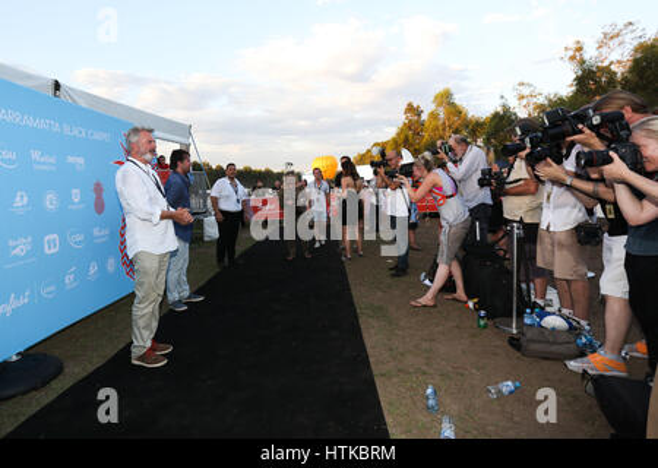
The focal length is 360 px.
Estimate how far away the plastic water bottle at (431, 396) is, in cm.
257.6
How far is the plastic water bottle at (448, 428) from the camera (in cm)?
229.7
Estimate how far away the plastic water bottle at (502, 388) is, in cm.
270.5
